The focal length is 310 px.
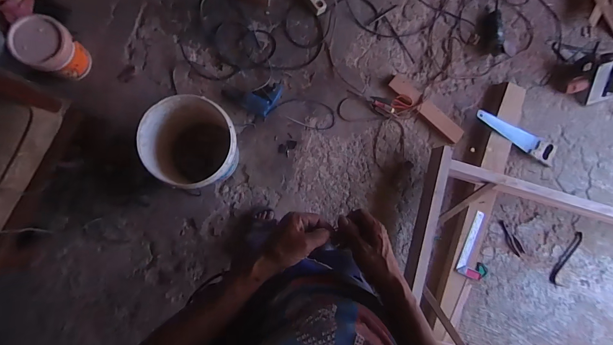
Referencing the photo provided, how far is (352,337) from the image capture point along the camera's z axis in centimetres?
35.8

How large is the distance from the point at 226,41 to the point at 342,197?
0.893 meters

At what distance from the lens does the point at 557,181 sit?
5.165 ft

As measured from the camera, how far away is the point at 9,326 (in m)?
1.190

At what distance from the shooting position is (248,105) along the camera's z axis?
1.386 m

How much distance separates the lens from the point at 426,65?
4.960ft

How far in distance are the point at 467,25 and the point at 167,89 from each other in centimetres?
149.0

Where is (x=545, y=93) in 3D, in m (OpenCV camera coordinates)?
(1.223, -0.403, 1.562)

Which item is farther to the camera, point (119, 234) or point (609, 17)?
point (609, 17)

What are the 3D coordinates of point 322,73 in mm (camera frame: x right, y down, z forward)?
(76, -466, 1434)

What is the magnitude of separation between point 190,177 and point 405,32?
4.005 ft

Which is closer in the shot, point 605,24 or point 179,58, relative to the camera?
point 179,58

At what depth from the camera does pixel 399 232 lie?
1.450m

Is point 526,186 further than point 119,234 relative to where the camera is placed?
Yes

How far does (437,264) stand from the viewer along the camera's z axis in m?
1.420

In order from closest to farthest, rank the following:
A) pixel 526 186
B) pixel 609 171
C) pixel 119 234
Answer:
1. pixel 119 234
2. pixel 526 186
3. pixel 609 171

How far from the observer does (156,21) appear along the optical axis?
136.3cm

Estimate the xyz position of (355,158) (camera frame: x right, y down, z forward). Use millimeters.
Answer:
(231, -64, 1446)

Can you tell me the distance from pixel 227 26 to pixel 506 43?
1.339m

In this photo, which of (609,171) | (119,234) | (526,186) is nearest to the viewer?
(119,234)

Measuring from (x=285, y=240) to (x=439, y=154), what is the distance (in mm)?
1091

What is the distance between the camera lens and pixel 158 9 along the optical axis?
1.370 metres

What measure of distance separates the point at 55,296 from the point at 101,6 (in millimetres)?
1238
